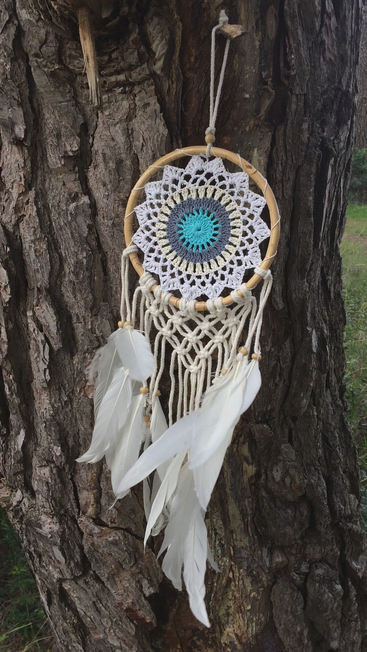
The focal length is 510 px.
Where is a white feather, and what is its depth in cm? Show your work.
Position in the image: (187, 544)
Edge pixels: (180, 469), (200, 621)
Size in the image = sqrt((200 - 180)^2 + (621 - 469)^2) = 153 px
True size: about 17.7 cm
Distance from the camera = focal length * true size / size in the image = 510 * 17.7 / 153 = 59.0 cm
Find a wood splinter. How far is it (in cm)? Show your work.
Position in the image: (90, 54)
Edge pixels: (83, 6), (98, 107)
Size in the image = sqrt((98 - 83)^2 + (107 - 6)^2) = 102 px
True size: about 10.4 cm
Distance from the camera = focal length * true size / size in the image = 510 * 10.4 / 102 = 52.0 cm
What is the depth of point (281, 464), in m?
0.69
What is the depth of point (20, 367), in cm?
68.5
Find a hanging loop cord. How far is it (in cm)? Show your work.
Position in the image: (220, 83)
Edge pixels: (209, 155), (222, 9)
Size in the image = sqrt((222 - 209)^2 + (155 - 9)^2) = 147 px
True size: about 15.4 cm
Distance from the camera = focal length * true size / size in the image = 510 * 15.4 / 147 = 53.4 cm
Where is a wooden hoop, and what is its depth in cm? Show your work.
Position in the image: (250, 174)
Edge pixels: (130, 195), (279, 229)
Size in the image = sqrt((279 - 130)^2 + (229 - 195)^2) = 153 px
True size: about 16.3 cm
Distance from the camera = focal length * true size / size in the image = 510 * 16.3 / 153 = 54.3 cm
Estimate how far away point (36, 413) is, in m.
0.69
